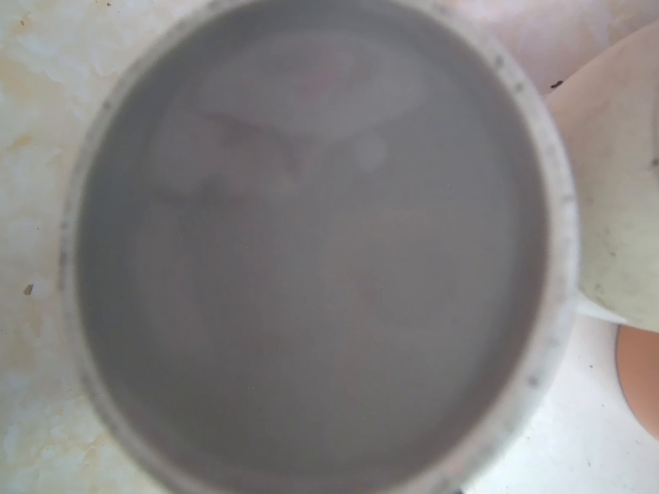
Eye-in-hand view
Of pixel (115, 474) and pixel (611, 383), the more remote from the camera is pixel (115, 474).
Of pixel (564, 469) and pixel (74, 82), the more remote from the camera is pixel (74, 82).
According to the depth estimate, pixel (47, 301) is 17.7 centimeters from the camera.
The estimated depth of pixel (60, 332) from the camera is 17.5 centimeters.
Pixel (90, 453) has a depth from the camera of 17.0 centimeters.
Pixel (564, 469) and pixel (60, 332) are 28.5 centimeters apart.
